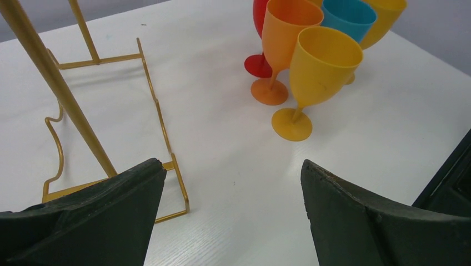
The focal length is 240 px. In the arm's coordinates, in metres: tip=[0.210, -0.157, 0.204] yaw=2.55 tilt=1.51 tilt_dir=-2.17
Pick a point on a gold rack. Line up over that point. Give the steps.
Gold rack: pixel (58, 83)
Spot straight below the gripper: (217, 237)
Offset right in the image: about -0.119 m
Offset up in the image: about 0.048 m
Image right, in the arm's axes = (cos(yaw), sin(yaw)) = (cos(2.55), sin(2.55)) = (-0.830, 0.558)
Image up, in the arm's axes = (-sin(yaw), cos(yaw)) = (-0.558, -0.830)
Move = offset right * image right + offset up * image up = -0.119 * (-0.830, 0.558) + 0.048 * (-0.558, -0.830) = (0.072, -0.106) m
New position = tip + move = (0.210, -0.157) + (0.072, -0.106) = (0.282, -0.263) m
Distance to move = sqrt(0.072^2 + (-0.106)^2) = 0.128 m
Lined up already (within 0.02 m)? 0.128 >= 0.02, so no
